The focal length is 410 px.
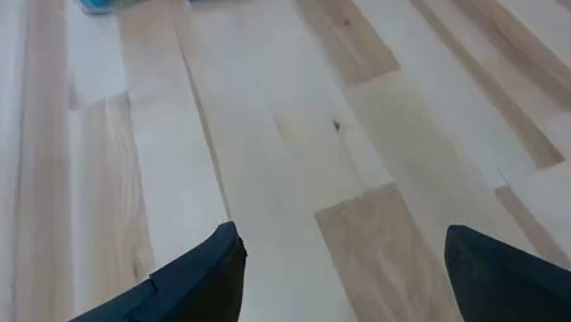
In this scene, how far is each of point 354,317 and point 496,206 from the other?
0.296 feet

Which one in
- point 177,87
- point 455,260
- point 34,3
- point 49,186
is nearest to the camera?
point 455,260

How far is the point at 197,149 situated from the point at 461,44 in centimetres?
18.4

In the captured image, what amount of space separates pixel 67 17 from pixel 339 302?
0.34 m

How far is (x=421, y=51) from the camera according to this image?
267 millimetres

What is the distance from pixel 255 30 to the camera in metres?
0.31

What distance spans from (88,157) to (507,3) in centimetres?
30.0

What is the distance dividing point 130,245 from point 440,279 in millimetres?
162

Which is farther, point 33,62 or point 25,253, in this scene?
point 33,62

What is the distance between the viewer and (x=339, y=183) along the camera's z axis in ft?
0.73

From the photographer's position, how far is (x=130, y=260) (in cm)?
22.1

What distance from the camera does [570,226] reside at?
0.19 meters

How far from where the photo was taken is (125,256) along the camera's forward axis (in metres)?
0.22

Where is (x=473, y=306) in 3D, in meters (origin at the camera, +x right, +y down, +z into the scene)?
(0.043, 0.033, 0.089)

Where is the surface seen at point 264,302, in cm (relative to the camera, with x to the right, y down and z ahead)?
(-1.0, 6.8, 19.4)

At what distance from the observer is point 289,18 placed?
0.31 m

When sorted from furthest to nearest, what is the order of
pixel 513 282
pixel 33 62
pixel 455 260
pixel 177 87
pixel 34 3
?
1. pixel 34 3
2. pixel 33 62
3. pixel 177 87
4. pixel 455 260
5. pixel 513 282

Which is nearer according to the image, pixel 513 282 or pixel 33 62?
pixel 513 282

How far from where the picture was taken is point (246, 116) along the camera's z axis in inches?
10.36

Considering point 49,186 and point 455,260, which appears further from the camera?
point 49,186

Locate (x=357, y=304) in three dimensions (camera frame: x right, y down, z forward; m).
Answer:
(0.033, 0.067, 0.185)

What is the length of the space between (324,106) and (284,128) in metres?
0.03

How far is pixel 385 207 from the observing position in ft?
0.69
